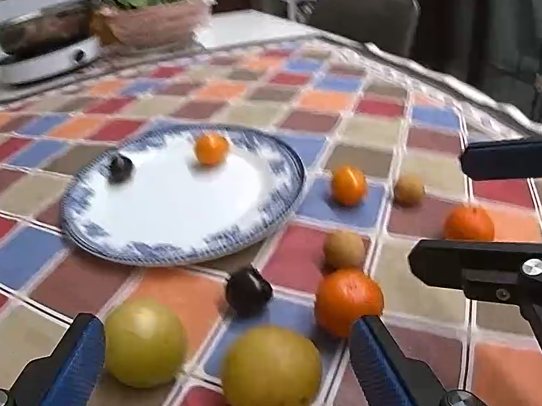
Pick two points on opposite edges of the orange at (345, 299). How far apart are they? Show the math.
Real size ~ 4.0 cm
Edge pixels: (316, 321), (374, 280)
Size in the image = sqrt((374 - 316)**2 + (321 - 280)**2) = 71 px
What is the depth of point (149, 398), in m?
0.203
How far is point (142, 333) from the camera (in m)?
0.193
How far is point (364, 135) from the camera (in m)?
0.427
